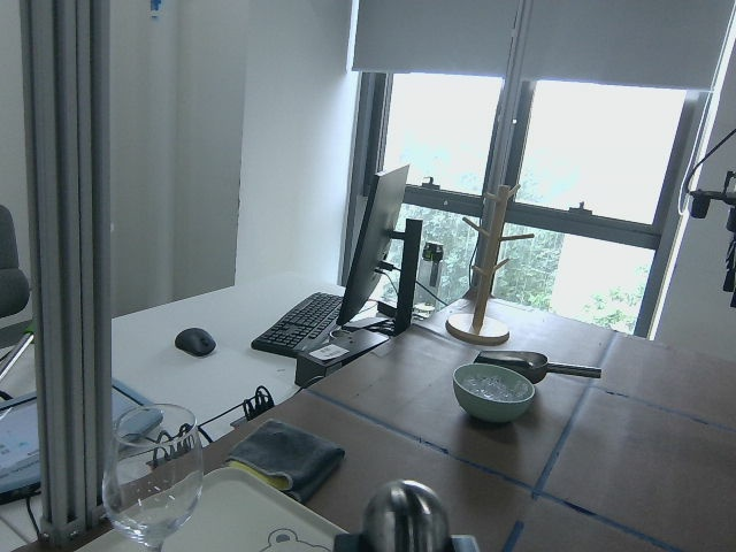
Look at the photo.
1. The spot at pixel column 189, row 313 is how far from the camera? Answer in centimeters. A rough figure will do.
147 centimeters
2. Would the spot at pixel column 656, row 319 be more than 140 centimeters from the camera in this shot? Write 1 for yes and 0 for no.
1
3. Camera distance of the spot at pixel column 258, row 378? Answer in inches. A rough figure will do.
45 inches
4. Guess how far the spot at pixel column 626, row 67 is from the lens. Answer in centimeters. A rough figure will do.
235 centimeters
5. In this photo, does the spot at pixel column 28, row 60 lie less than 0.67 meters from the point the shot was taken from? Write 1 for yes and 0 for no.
1
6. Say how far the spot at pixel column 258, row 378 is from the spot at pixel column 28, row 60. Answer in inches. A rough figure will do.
33 inches
